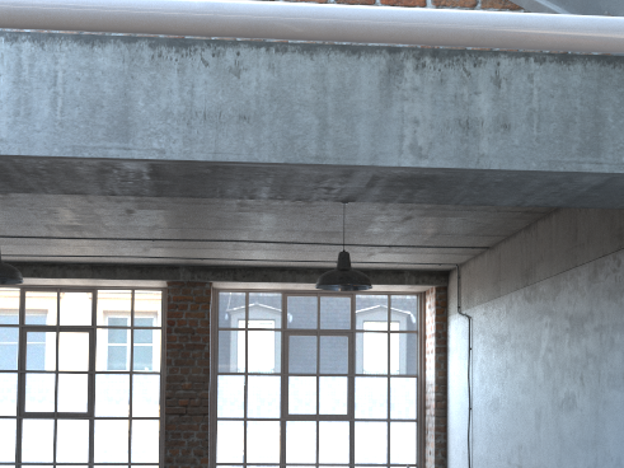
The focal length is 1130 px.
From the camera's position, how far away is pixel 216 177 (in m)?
6.54

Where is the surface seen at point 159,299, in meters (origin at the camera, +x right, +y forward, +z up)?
(-2.04, 15.06, -0.88)

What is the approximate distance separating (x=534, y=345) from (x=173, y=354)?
5340 mm

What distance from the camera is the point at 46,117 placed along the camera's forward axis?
607cm

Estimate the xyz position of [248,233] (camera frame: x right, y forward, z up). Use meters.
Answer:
(-0.65, 11.64, 0.00)

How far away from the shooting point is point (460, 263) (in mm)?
13836

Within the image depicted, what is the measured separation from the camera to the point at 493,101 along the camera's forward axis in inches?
248

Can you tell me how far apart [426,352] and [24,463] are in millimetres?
5497

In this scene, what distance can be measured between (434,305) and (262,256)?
2.63 meters

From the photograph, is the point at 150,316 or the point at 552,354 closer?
the point at 552,354

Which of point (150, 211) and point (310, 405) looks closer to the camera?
point (150, 211)

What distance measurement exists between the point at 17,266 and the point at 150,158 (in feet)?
28.0

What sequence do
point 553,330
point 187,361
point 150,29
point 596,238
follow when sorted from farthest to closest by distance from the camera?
point 187,361, point 553,330, point 596,238, point 150,29

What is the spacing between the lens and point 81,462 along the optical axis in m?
14.6

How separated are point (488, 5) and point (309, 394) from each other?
9264 mm

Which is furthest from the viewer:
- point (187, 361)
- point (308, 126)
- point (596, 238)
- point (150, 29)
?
point (187, 361)

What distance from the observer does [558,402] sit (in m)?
9.70

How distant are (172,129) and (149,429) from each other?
9324 millimetres

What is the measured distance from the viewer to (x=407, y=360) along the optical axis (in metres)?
15.2

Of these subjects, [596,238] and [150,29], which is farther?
[596,238]

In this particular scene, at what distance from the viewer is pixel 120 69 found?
615 centimetres

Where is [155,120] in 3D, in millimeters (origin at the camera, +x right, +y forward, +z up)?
(-836, 6121, 604)

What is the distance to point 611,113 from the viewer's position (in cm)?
635
